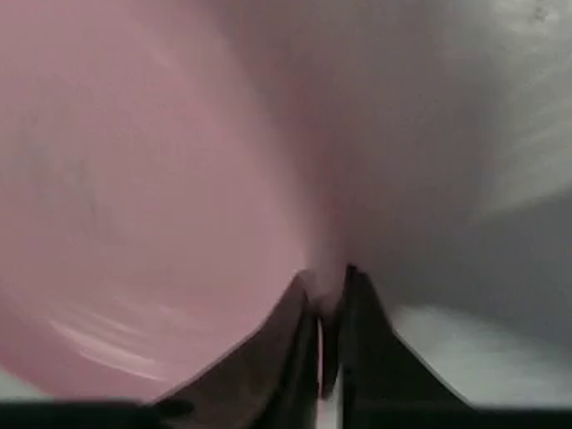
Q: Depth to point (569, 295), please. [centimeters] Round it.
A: 12
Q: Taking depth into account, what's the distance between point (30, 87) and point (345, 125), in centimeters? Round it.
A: 9
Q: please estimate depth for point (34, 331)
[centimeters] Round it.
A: 24
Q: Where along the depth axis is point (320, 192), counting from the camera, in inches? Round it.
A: 6
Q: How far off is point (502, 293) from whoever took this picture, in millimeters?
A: 129
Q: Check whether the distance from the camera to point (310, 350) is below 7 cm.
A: No.
